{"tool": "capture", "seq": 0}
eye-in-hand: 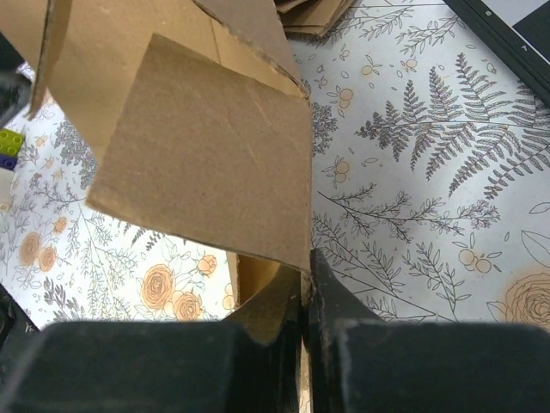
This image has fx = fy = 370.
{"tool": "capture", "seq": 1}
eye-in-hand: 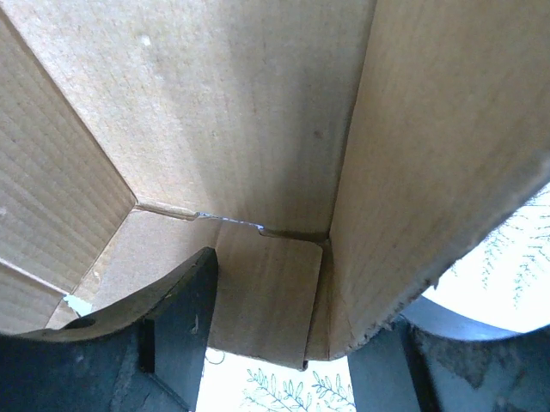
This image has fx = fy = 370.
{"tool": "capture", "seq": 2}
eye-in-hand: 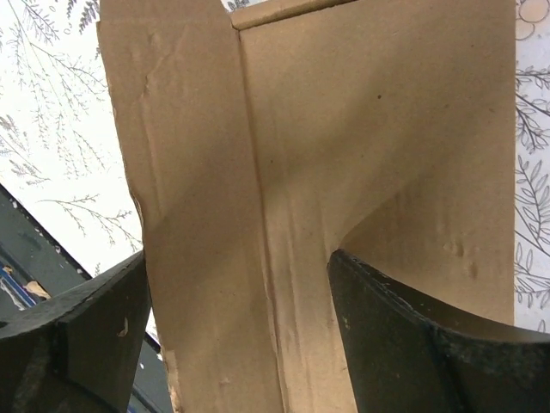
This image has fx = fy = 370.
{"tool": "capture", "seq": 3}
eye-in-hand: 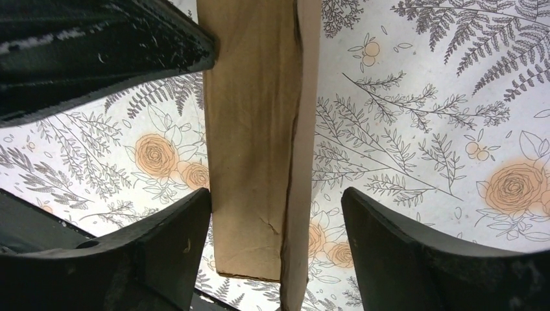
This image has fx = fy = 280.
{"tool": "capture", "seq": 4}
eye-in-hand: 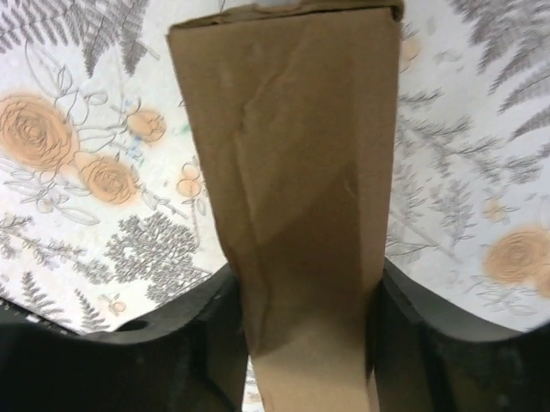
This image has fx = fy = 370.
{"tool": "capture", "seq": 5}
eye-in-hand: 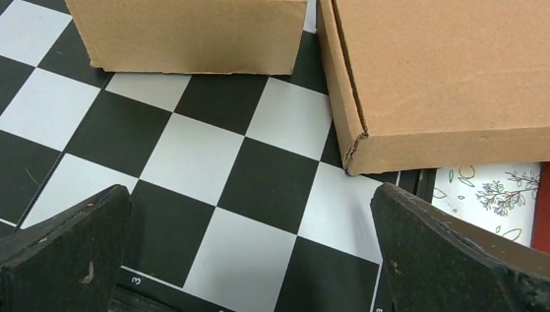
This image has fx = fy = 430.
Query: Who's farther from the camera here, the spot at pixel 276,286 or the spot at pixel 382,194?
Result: The spot at pixel 276,286
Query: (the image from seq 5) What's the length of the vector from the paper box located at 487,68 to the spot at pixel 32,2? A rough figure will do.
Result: 228 mm
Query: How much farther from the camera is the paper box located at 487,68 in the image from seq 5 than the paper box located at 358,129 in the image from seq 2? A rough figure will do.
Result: 52 mm
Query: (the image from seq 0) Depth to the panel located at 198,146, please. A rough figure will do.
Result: 90 mm
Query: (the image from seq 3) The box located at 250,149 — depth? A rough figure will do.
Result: 131 mm
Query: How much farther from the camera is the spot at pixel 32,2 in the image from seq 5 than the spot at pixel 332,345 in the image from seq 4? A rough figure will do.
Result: 99 mm
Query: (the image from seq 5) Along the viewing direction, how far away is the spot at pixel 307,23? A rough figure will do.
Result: 228 mm
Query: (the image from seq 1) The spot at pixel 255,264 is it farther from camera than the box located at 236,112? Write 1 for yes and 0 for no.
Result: 1
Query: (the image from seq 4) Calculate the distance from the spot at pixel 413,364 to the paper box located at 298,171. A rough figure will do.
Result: 50 mm
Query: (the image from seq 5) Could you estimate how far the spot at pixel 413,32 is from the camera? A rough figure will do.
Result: 195 mm
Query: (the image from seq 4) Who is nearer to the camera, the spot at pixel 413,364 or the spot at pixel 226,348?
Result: The spot at pixel 413,364
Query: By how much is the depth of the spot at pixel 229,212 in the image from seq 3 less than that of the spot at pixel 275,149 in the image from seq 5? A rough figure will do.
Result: 49 mm
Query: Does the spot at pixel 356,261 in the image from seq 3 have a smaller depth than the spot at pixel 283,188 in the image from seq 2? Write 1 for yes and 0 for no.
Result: 1
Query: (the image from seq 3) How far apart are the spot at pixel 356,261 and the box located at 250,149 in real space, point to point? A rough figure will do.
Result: 70 mm
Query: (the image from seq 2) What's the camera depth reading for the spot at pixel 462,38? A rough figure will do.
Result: 122 mm
